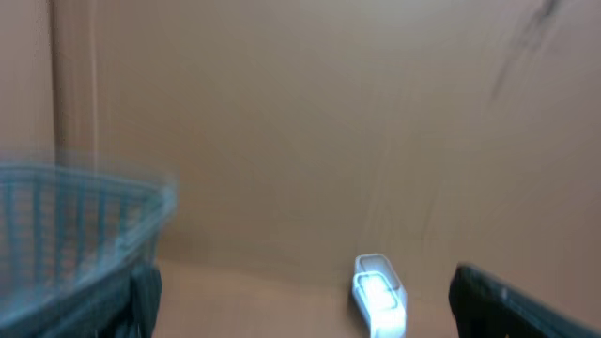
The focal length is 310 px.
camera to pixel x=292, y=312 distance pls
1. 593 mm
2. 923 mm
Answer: 1
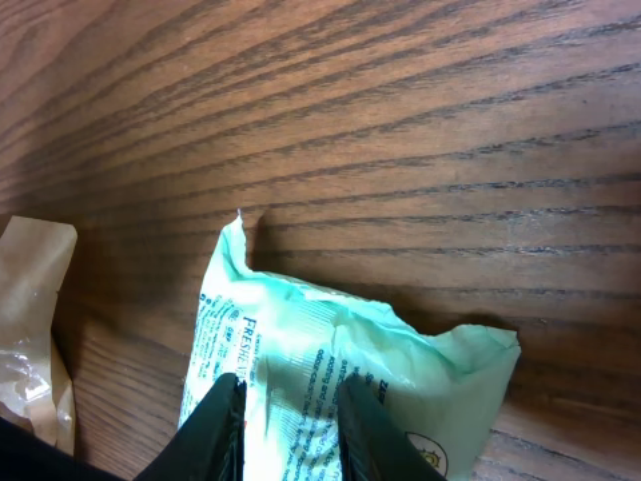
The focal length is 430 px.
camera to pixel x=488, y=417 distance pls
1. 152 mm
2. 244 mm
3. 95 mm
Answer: 3
